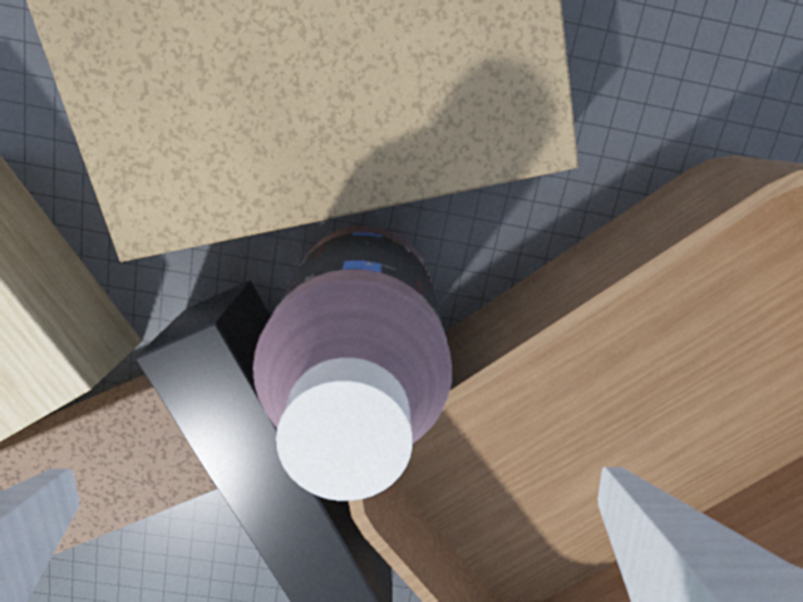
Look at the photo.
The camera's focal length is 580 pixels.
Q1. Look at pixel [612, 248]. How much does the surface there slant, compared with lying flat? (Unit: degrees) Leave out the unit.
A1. 90

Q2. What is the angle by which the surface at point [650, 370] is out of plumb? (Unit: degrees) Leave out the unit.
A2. 90

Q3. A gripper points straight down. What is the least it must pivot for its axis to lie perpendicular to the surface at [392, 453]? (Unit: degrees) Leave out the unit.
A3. 0

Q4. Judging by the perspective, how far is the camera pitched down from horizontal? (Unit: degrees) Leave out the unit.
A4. 72

